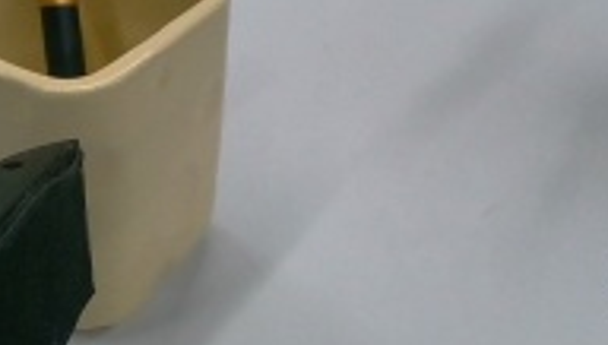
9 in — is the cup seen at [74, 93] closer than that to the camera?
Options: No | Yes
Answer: Yes
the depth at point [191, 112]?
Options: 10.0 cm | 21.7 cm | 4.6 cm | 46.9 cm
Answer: 21.7 cm
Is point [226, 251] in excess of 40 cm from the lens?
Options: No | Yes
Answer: No
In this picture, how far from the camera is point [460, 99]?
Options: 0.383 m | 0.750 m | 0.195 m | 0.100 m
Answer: 0.383 m
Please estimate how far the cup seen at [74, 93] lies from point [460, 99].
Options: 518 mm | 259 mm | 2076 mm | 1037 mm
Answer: 259 mm
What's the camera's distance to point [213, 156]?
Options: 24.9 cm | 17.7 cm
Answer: 24.9 cm
